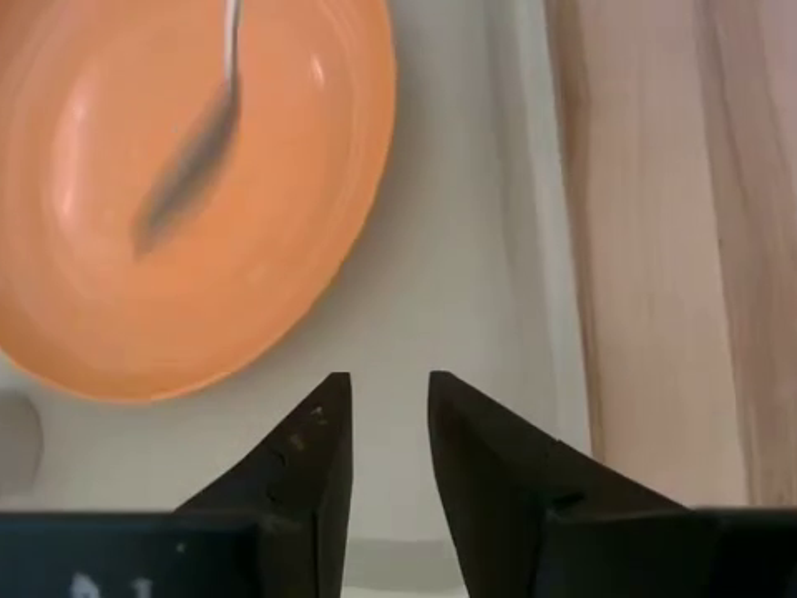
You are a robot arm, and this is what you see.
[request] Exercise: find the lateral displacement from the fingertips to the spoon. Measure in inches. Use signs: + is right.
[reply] -3.4
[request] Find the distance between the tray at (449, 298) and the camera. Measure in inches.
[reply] 8.7
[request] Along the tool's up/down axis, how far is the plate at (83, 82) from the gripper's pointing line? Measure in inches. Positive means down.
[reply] -2.8
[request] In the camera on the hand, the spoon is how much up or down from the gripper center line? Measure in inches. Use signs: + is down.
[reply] -1.0
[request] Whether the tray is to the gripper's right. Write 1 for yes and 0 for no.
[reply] 1
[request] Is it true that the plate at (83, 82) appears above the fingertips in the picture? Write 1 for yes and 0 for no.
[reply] 1
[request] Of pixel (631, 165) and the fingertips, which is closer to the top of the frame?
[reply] pixel (631, 165)
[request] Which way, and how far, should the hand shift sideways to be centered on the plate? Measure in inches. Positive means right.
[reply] -5.9
